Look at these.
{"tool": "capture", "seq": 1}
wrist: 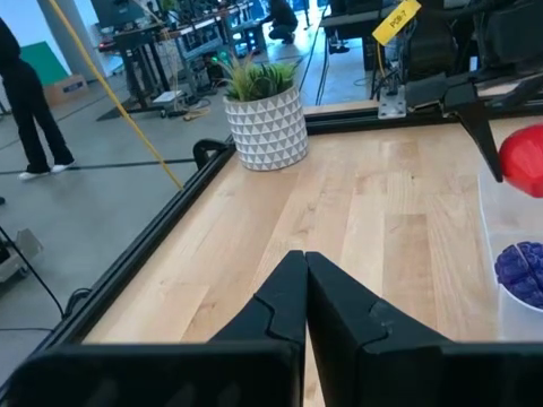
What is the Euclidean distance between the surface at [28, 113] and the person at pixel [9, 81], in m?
Approximately 0.28 m
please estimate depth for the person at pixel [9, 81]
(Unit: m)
Approximately 3.00 m
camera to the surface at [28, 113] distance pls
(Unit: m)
Approximately 3.16 m
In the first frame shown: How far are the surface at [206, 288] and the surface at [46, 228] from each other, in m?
Approximately 2.57 m
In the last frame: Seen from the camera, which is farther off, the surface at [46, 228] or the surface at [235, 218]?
The surface at [46, 228]
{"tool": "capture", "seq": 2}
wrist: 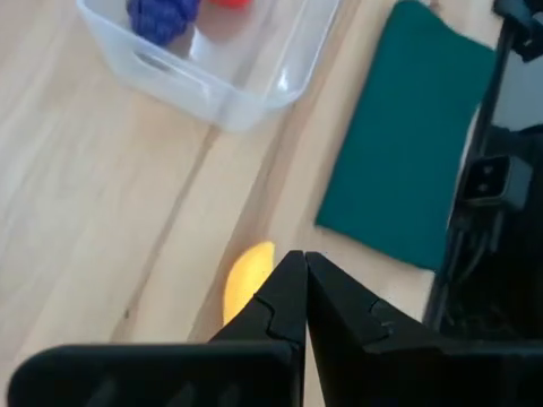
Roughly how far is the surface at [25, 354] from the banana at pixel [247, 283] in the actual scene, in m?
Approximately 0.15 m
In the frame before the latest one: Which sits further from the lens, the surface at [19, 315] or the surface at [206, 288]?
The surface at [19, 315]
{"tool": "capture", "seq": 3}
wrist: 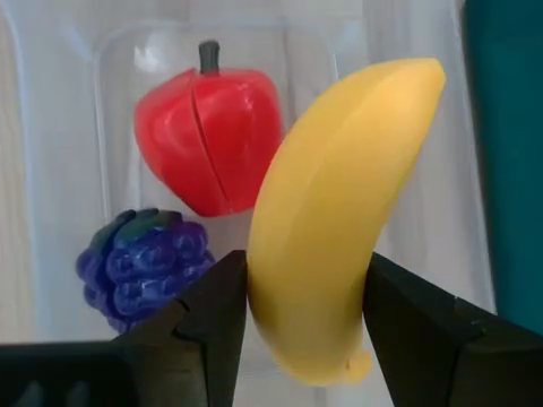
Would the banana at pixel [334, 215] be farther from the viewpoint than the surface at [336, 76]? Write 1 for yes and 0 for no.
0
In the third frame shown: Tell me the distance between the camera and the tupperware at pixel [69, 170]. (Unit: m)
Approximately 0.17 m
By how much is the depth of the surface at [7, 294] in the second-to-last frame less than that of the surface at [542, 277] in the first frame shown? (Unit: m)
0.05 m
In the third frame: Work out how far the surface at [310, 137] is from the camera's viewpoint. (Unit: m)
Approximately 0.09 m
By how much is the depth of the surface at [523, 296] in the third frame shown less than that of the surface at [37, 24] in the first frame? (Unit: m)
5.11 m
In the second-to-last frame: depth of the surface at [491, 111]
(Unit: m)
Approximately 0.37 m
